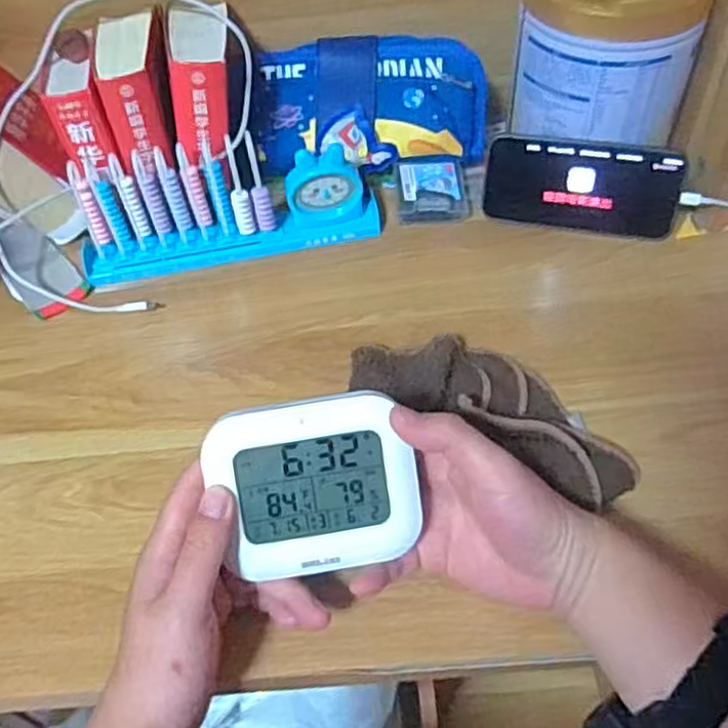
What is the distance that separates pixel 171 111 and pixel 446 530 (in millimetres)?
362

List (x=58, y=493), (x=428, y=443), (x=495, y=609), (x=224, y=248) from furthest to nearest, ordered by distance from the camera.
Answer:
(x=224, y=248) → (x=58, y=493) → (x=495, y=609) → (x=428, y=443)

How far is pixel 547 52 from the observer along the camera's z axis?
0.514m

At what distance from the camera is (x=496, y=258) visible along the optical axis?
565 mm

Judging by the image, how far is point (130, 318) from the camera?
21.80 inches

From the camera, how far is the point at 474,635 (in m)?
0.407

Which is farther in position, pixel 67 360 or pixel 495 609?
pixel 67 360

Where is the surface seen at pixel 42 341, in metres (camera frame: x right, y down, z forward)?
(-0.249, -0.018, 0.543)

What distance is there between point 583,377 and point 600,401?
0.073ft

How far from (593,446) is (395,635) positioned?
0.161 metres

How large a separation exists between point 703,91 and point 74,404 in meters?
0.525

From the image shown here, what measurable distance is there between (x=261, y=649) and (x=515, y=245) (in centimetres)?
34.8

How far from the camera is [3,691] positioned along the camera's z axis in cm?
40.6

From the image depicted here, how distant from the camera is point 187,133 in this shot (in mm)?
531

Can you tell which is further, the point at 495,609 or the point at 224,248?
the point at 224,248

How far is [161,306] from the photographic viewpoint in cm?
55.5

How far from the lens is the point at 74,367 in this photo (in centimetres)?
52.7

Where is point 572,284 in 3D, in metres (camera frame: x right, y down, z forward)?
(0.158, -0.062, 0.546)

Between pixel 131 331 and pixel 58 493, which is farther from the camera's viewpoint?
pixel 131 331

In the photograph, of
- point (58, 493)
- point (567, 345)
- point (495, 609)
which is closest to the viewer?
point (495, 609)

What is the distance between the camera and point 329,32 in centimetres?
60.0

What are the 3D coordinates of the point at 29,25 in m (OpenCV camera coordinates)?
(-0.281, -0.284, 0.564)

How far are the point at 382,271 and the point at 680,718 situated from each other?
354 millimetres
